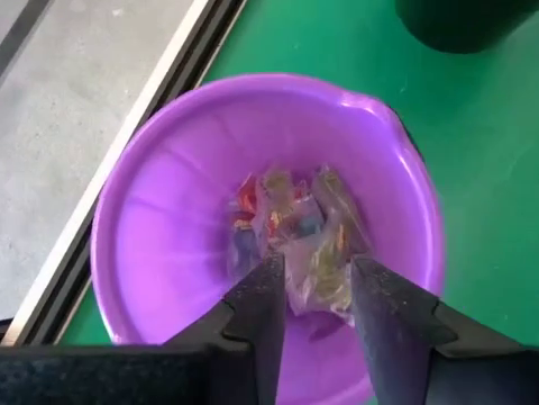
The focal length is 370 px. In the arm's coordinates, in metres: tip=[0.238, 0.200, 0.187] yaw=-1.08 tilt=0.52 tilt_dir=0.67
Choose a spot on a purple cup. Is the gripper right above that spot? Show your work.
Purple cup: at (149, 226)
Going straight down, the gripper lands at: (322, 268)
Error right in the picture ≈ -0.097 m
Error up in the picture ≈ 0.024 m
Picture right, in the arm's axes = (cos(yaw), sin(yaw)) = (cos(-1.08), sin(-1.08)) = (0.471, -0.882)
Picture up, in the arm's axes = (-sin(yaw), cos(yaw)) = (0.882, 0.471)
Move = error right × picture right + error up × picture up = -0.097 × (0.471, -0.882) + 0.024 × (0.882, 0.471) = (-0.025, 0.097) m
New position = tip + move = (0.238, 0.200) + (-0.025, 0.097) = (0.213, 0.297) m
Length of the move = √((-0.025)² + 0.097²) = 0.100 m
Lined up (within 0.02 m)? 0.100 ≥ 0.02, so no
